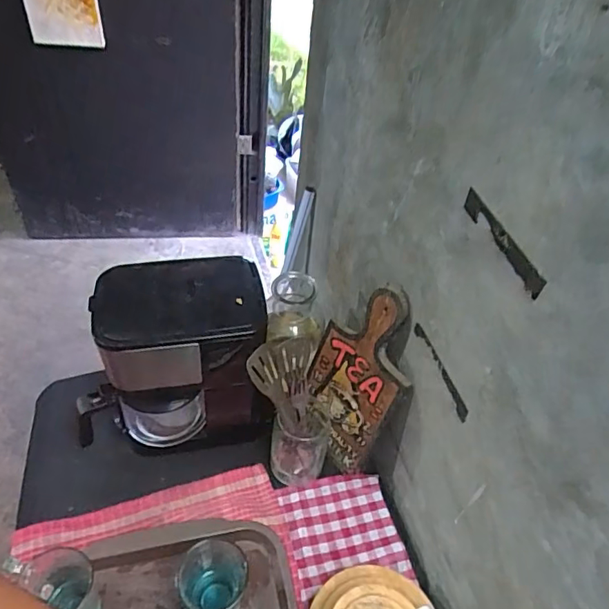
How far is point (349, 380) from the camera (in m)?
0.682
